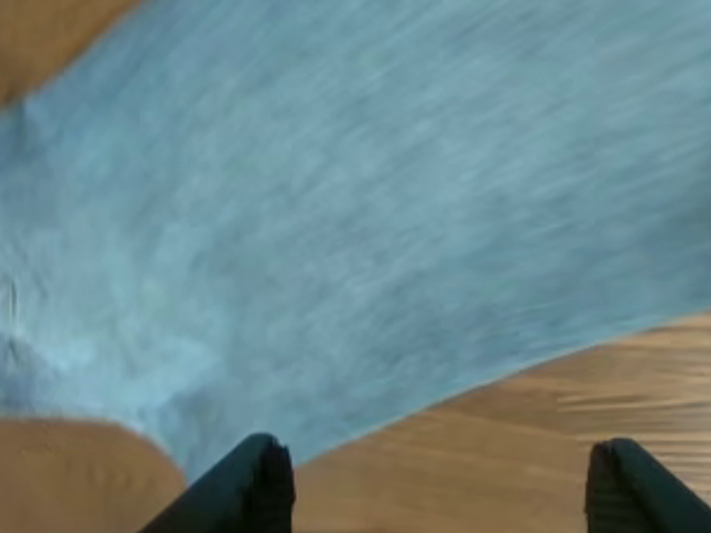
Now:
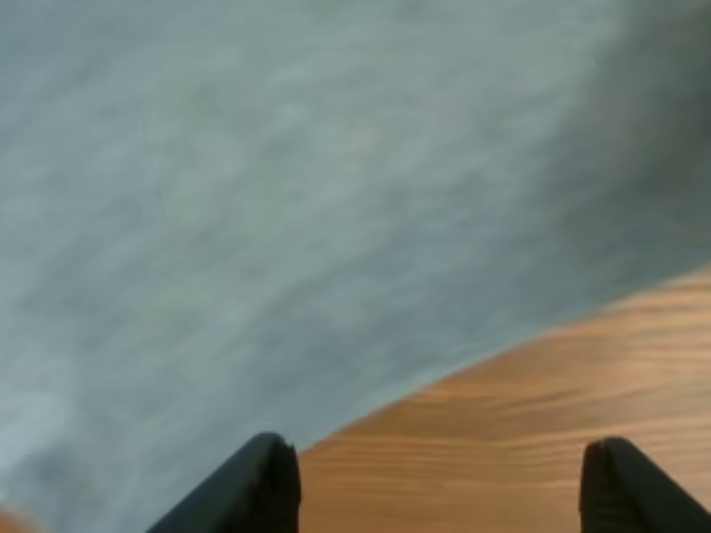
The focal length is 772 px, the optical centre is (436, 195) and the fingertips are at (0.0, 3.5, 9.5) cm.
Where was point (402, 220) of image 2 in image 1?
[507, 226]
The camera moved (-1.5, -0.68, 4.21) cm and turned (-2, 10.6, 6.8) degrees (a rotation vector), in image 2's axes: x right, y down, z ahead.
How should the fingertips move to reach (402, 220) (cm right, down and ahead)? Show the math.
In image 1: (507, 226)
Lens distortion: small
Corrected for the turn = (507, 226) rotated by (2, -10.6, -6.8) degrees = (366, 199)
Disparity in x = 366 - 402 = -36 px
Pixels from centre = 366 - 436 = -70 px
Depth = (focal length · move right - pixels from centre · move ahead) / disparity = (772 · (-1.5) - (-70) · 4.21) / (-36) = (-1158 - (-294.7)) / (-36) = -863.3 / (-36) = 24.0 cm
Right of the camera = (x - centre x) · depth / focal length = (402 - 436) · 24.0 / 772 = -1.1 cm
Down from the camera = (y - centre y) · depth / focal length = (220 - 195) · 24.0 / 772 = 0.8 cm
From the fingertips = (right, down, depth) - fingertips = (-1.1, 0.8, 24.0) - (0.0, 3.5, 9.5) = (-1.1, -2.7, 14.5) cm
Between the fingers? no
